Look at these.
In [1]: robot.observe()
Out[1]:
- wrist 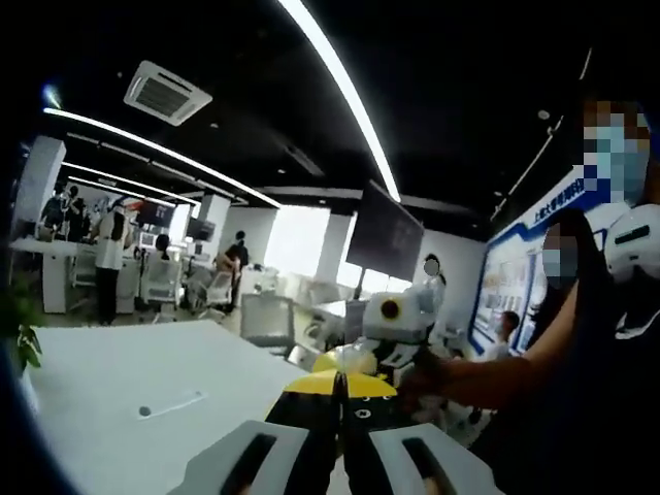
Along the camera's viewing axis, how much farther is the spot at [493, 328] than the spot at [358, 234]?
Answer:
5.2 feet
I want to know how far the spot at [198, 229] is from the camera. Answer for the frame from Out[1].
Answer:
9.7 feet
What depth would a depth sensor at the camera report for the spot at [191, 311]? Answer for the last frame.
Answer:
9.5 feet
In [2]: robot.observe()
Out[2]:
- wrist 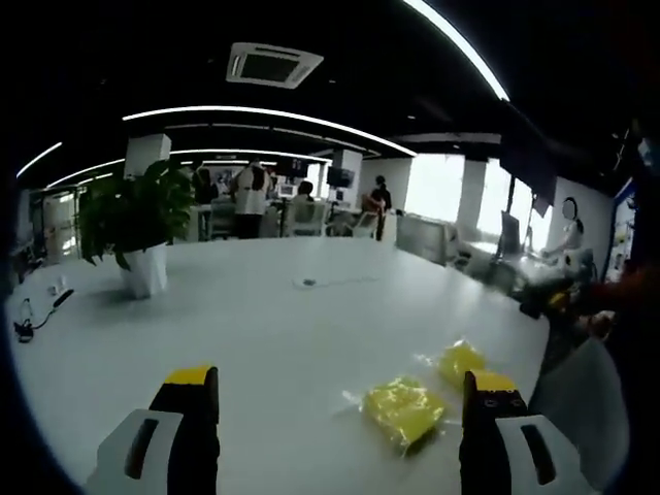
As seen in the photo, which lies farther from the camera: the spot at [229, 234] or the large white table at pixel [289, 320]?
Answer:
The spot at [229, 234]
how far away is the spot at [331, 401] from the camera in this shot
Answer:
0.8 feet
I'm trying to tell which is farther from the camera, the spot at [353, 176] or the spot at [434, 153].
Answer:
The spot at [434, 153]
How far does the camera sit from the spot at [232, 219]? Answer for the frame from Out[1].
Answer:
20.6 feet
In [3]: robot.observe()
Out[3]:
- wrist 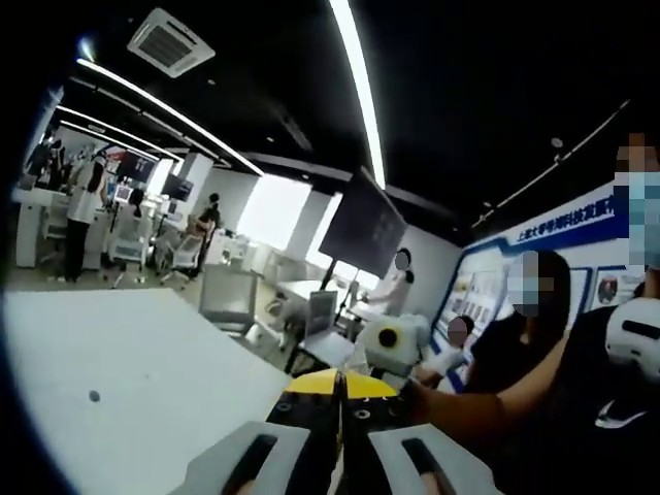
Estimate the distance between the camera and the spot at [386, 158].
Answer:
9.9 feet
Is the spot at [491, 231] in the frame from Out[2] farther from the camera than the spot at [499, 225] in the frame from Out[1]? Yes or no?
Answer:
Yes
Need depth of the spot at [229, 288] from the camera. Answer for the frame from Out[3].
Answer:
4.5 feet
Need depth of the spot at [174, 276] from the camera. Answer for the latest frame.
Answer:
9.1 feet
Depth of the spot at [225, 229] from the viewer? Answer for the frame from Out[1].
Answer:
20.8 feet
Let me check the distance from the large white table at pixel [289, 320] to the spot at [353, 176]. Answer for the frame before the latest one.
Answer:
12.3 feet
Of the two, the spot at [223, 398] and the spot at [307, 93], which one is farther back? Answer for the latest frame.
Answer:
The spot at [307, 93]
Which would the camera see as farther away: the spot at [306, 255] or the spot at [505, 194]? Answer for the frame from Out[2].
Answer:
The spot at [505, 194]
